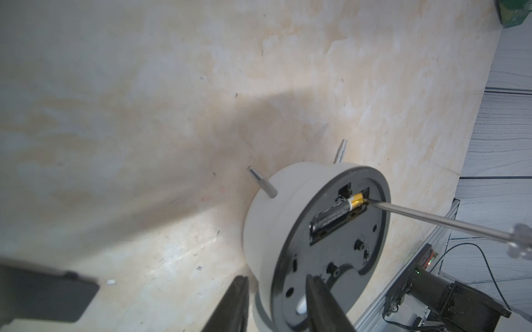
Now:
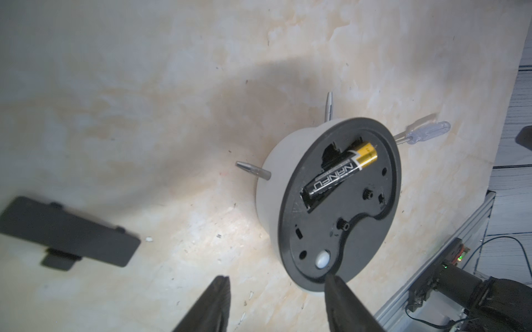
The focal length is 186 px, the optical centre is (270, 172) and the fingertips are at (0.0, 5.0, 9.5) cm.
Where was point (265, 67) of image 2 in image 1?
[257, 79]
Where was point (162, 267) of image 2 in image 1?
[128, 311]
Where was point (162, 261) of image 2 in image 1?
[128, 304]
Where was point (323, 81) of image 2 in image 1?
[318, 97]
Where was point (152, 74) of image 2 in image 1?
[117, 83]
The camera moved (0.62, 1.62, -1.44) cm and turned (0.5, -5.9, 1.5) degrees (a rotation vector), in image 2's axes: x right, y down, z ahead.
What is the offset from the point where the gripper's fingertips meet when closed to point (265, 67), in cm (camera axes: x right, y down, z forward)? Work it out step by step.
Same point in image 1: (257, 79)
Lens distortion: small
Without the rotation = (257, 79) rotated by (-0.5, 5.9, -1.5) degrees = (274, 81)
Shift in y = 81 - 67 = 14 px
Pixels from centre = 81 - 172 = -91 px
Depth = (focal length * move down - pixels from centre * move ahead) / shift = (186 * 1.62 - (-91) * (-1.44)) / 14 = (301.32 - 131.04) / 14 = 170.28 / 14 = 12.2 cm
Right of the camera ≈ -0.4 cm
Down from the camera ≈ -6.6 cm
From the fingertips = (right, down, depth) - fingertips = (-0.4, -6.6, 12.2) - (0.0, 5.0, 9.5) = (-0.4, -11.6, 2.7) cm
If I closed now, would that point be between the fingertips? no
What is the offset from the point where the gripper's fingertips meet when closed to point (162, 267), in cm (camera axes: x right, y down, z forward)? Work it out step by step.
Same point in image 1: (128, 311)
Lens distortion: small
Without the rotation = (128, 311) rotated by (-0.5, 5.9, -1.5) degrees = (159, 307)
Shift in y = 307 - 267 = 40 px
Pixels from centre = 307 - 172 = 135 px
Depth = (focal length * move down - pixels from centre * move ahead) / shift = (186 * 1.62 - 135 * (-1.44)) / 40 = (301.32 - (-194.4)) / 40 = 495.72 / 40 = 12.4 cm
Right of the camera ≈ -7.2 cm
Down from the camera ≈ 5.9 cm
From the fingertips = (right, down, depth) - fingertips = (-7.2, 5.9, 12.4) - (0.0, 5.0, 9.5) = (-7.2, 0.9, 2.9) cm
If I closed now, would that point be between the fingertips? no
